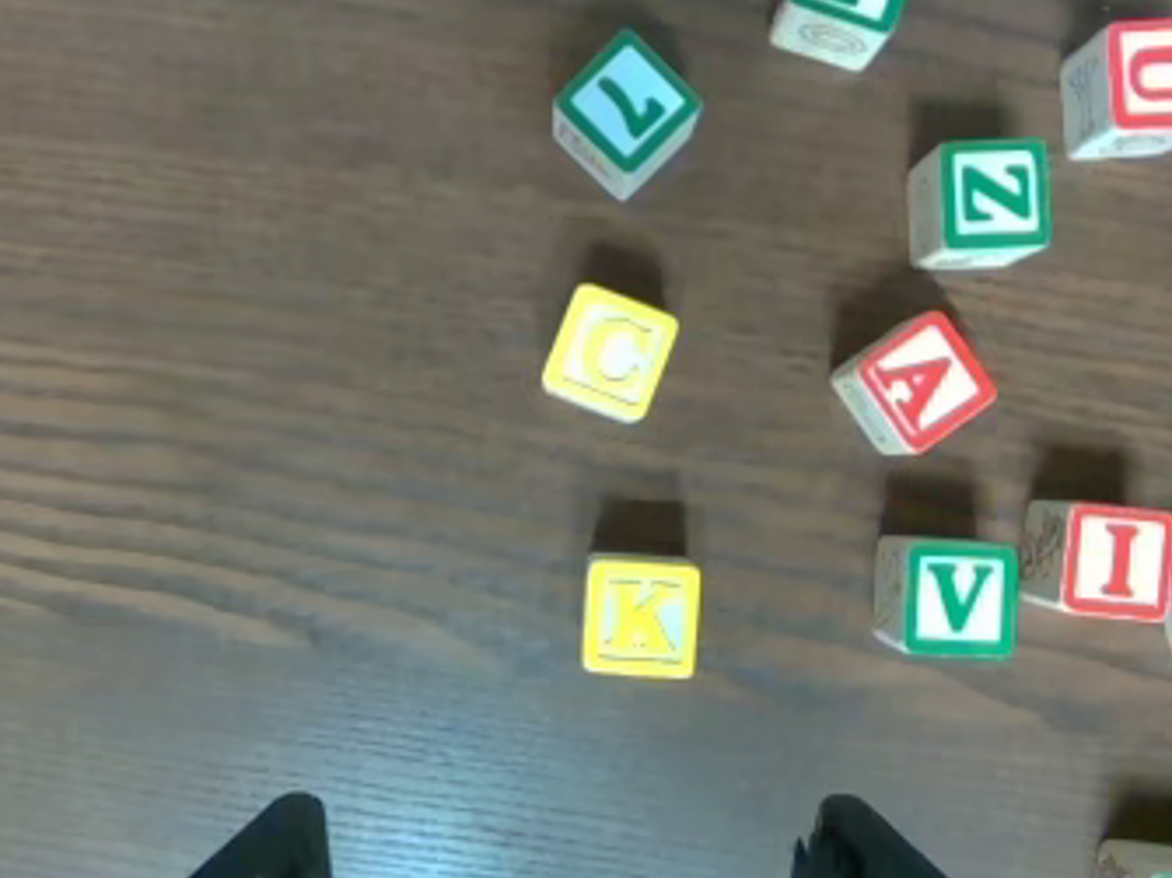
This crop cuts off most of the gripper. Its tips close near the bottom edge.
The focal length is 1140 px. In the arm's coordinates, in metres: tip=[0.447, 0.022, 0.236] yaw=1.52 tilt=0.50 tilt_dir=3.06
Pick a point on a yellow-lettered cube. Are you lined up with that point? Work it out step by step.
Yellow-lettered cube: pixel (645, 592)
Where the gripper would land: (539, 611)
Gap right in the image ~ 0.028 m
Gap up in the image ~ 0.008 m
Image right, in the arm's axes = (cos(yaw), sin(yaw)) = (cos(1.52), sin(1.52)) = (0.051, 0.999)
Image up, in the arm's axes = (-sin(yaw), cos(yaw)) = (-0.999, 0.051)
Move = gap right * image right + gap up * image up = 0.028 * (0.051, 0.999) + 0.008 * (-0.999, 0.051) = (-0.007, 0.028) m
New position = tip + move = (0.447, 0.022) + (-0.007, 0.028) = (0.440, 0.050) m
Length of the move = sqrt((-0.007)**2 + 0.028**2) = 0.029 m
Lined up (within 0.02 m)? 0.029 >= 0.02, so no
